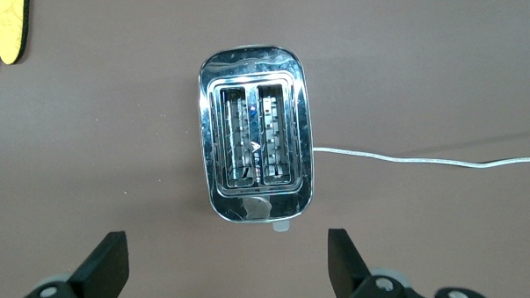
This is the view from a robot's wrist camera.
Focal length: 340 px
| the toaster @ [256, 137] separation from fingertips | 12in. |
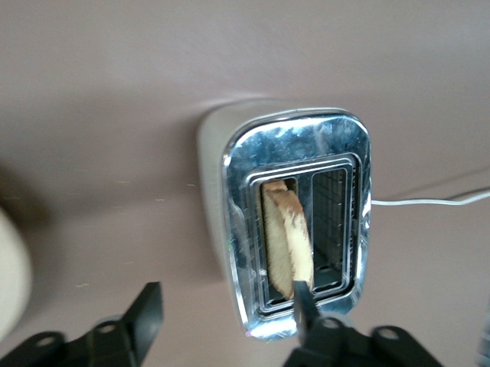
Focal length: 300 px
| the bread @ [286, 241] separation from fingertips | 4in. |
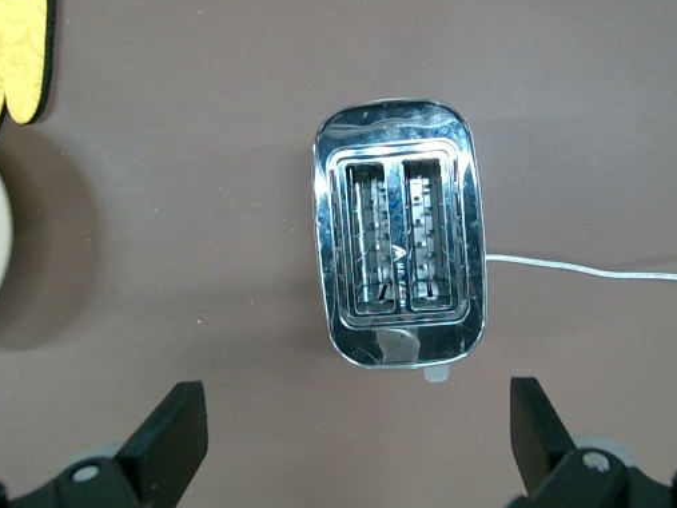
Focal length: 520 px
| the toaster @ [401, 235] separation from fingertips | 12in. |
